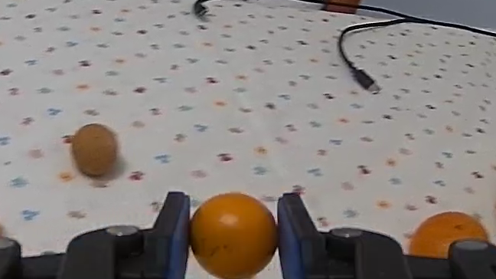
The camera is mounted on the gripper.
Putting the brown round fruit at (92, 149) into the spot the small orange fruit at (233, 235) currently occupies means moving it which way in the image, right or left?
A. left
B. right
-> B
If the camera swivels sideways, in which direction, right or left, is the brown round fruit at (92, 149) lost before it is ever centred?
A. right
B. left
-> A
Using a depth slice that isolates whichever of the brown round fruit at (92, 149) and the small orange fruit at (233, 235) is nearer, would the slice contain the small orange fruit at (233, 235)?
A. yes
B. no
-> A
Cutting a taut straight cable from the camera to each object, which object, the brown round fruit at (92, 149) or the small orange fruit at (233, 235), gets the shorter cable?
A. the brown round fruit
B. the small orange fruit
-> B
